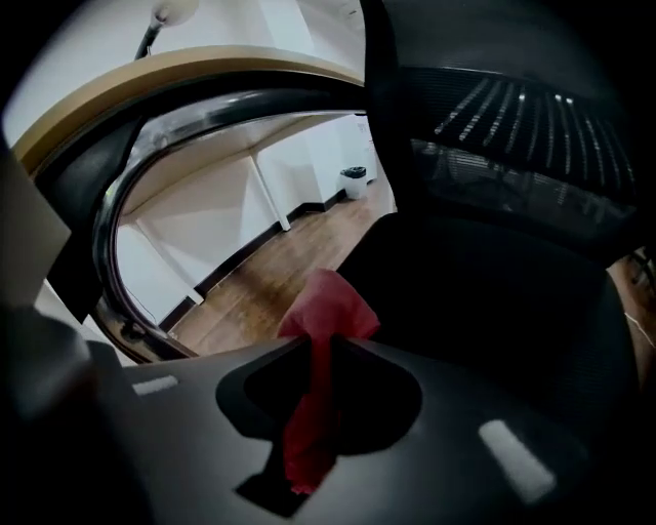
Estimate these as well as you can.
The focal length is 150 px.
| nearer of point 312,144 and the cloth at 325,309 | The cloth at 325,309. |
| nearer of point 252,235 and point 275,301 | Point 275,301. |
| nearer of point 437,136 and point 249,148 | Point 437,136. |
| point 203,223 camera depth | 87 centimetres. |
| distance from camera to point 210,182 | 82 centimetres. |
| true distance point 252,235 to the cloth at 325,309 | 124 centimetres. |
